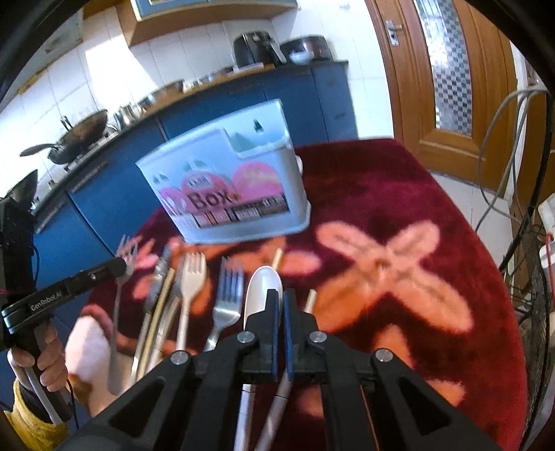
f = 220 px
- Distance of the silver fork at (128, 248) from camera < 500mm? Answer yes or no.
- yes
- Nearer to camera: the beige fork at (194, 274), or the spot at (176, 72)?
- the beige fork at (194, 274)
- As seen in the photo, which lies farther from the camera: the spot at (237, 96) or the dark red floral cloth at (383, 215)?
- the spot at (237, 96)
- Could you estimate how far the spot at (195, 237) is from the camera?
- 291mm
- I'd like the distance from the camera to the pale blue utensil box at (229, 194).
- 231mm
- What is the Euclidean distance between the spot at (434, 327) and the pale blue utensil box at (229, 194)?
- 231mm
